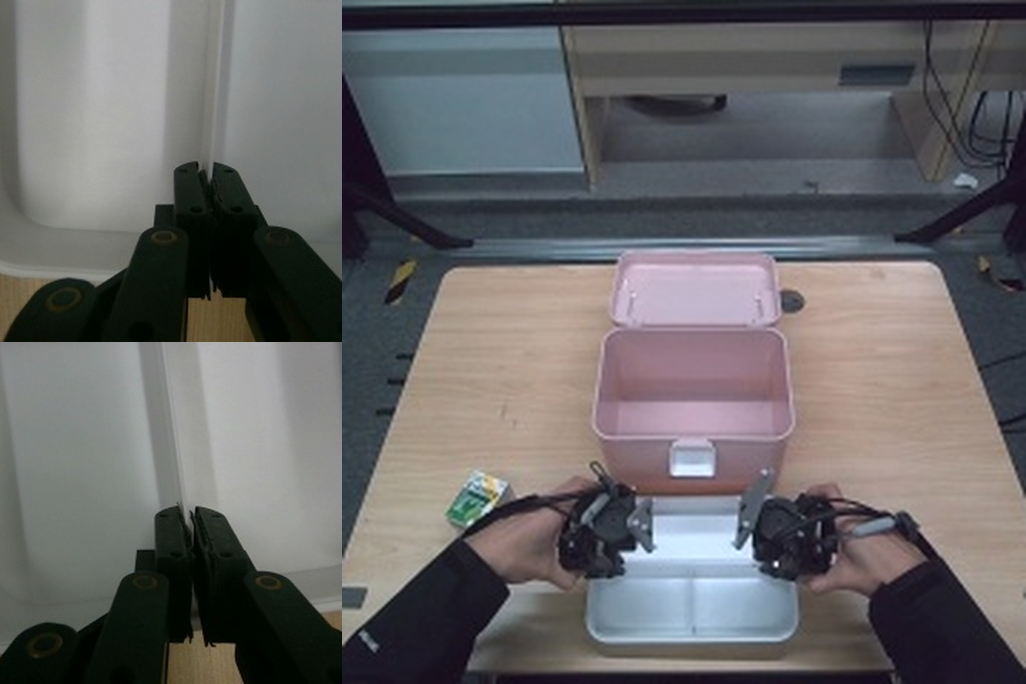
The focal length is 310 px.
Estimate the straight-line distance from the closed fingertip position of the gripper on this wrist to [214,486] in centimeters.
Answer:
6.2

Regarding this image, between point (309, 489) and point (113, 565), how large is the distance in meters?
0.11

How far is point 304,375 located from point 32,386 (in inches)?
5.77

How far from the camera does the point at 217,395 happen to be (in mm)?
168

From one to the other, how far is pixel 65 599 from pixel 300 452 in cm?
14.7

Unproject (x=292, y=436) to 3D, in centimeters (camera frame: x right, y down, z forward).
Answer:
(6.5, -4.1, 16.7)

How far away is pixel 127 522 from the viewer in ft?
0.54

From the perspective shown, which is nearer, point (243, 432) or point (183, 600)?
point (183, 600)

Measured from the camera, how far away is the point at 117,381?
164 millimetres

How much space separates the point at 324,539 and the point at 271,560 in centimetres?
3.0

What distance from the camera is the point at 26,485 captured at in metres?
0.16

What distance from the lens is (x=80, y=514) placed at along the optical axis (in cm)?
16.5

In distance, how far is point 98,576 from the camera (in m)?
0.16

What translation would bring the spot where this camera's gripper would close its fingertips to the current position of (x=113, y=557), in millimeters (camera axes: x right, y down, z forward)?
(-36, 17, 52)

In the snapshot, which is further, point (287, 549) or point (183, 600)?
point (287, 549)

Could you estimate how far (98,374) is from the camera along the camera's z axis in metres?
0.16

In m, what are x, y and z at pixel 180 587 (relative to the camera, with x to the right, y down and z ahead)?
(0.002, 0.019, 0.077)

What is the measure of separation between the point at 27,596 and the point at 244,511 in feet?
0.41

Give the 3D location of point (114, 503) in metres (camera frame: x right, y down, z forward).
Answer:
(-0.030, -0.005, 0.165)

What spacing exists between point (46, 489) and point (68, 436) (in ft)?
0.10

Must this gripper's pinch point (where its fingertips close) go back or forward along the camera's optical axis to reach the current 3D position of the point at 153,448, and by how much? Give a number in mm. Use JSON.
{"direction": "forward", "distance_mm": 54}

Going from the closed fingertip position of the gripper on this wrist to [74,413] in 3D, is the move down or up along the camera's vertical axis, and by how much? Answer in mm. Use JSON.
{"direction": "up", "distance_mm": 60}

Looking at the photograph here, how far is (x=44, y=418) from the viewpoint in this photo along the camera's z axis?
16.4 centimetres

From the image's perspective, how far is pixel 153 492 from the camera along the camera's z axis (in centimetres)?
16.6
